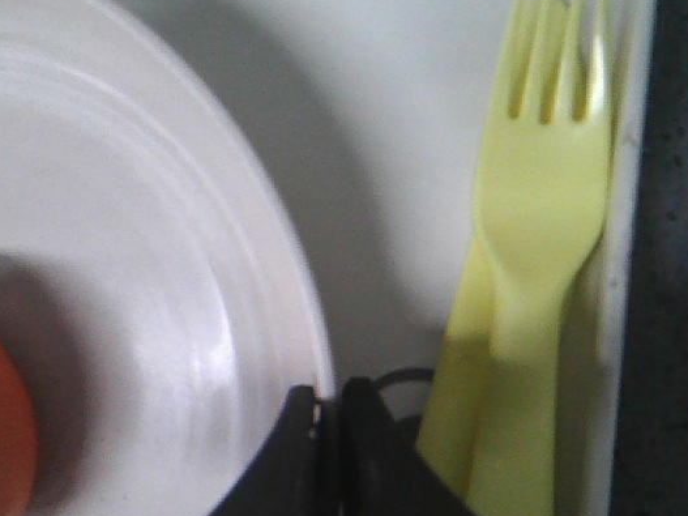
The plate located at (110, 221) vs the yellow fork located at (541, 221): is the first one farther from the camera?
[A] Yes
[B] No
Answer: [A] Yes
How much distance separates the camera from the tray located at (411, 114)?
[A] 15.2 cm
[B] 31.7 cm
[C] 22.0 cm
Answer: [A] 15.2 cm
How far away from the viewer does the spot at (163, 480) sit?
[A] 9.3 cm
[B] 15.3 cm
Answer: [B] 15.3 cm
What distance is there between the tray located at (411, 114) and the plate located at (110, 221)?
[A] 31.0 cm
[B] 7.6 cm
[C] 3.8 cm
[D] 15.4 cm
Answer: [B] 7.6 cm
What's the depth to the spot at (441, 220)?
[A] 8.0 cm
[B] 14.7 cm
Answer: [B] 14.7 cm
